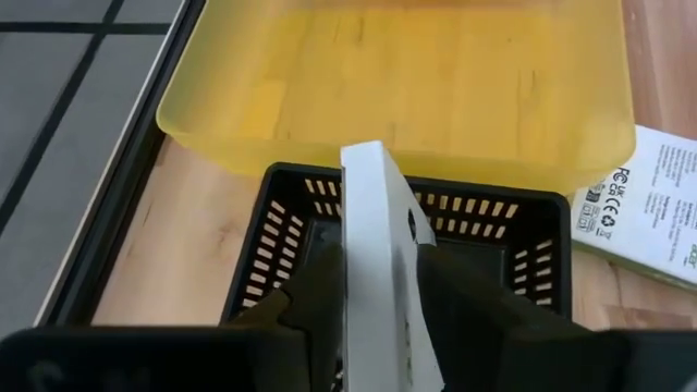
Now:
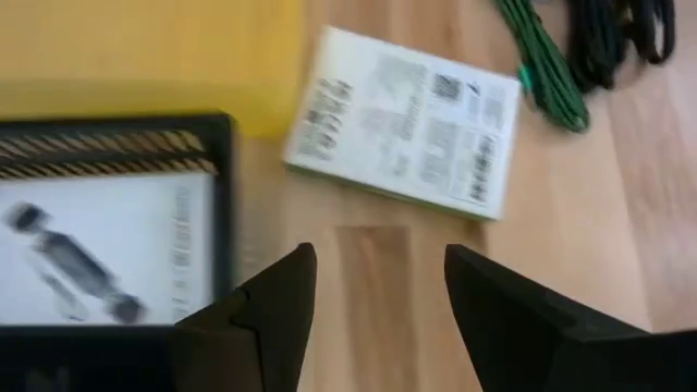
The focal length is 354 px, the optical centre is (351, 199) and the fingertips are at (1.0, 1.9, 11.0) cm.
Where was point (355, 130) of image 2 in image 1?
[636, 213]
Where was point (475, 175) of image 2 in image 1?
out of view
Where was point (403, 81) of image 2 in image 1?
[691, 169]
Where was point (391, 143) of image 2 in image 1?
[680, 231]
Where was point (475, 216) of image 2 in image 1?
out of view
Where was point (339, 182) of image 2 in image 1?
[615, 261]
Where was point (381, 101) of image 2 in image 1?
[666, 188]
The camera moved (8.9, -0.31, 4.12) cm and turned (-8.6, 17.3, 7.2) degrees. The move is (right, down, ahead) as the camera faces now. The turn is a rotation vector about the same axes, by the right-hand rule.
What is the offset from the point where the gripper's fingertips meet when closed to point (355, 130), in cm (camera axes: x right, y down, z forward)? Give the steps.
Same point in image 1: (636, 213)
Lens distortion: small
Corrected for the turn = (636, 213) rotated by (8.6, -17.3, -7.2) degrees = (489, 137)
Parallax in x = 489 - 355 = 134 px
Pixels from centre = 489 - 351 = 138 px
Depth = (focal length · move right - pixels from centre · move ahead) / parallax = (354 · 8.9 - 138 · 4.12) / 134 = (3150.6 - 568.56) / 134 = 2582.04 / 134 = 19.3 cm
Right of the camera = (x - centre x) · depth / focal length = (355 - 351) · 19.3 / 354 = 0.2 cm
Down from the camera = (y - centre y) · depth / focal length = (130 - 199) · 19.3 / 354 = -3.8 cm
From the fingertips = (right, down, depth) - fingertips = (0.2, -3.8, 19.3) - (1.0, 1.9, 11.0) = (-0.8, -5.7, 8.3) cm
Would closing now pinch that exact spot? no
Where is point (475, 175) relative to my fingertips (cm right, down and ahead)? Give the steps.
Same point in image 1: out of view, so can't triangulate
Depth ≈ 18.4 cm
Right of the camera = (x - centre x) · depth / focal length = (475 - 351) · 18.4 / 354 = 6.4 cm
Down from the camera = (y - centre y) · depth / focal length = (175 - 199) · 18.4 / 354 = -1.2 cm
From the fingertips = (right, down, depth) - fingertips = (6.4, -1.2, 18.4) - (1.0, 1.9, 11.0) = (5.4, -3.1, 7.4) cm
Would closing now pinch that exact spot? no
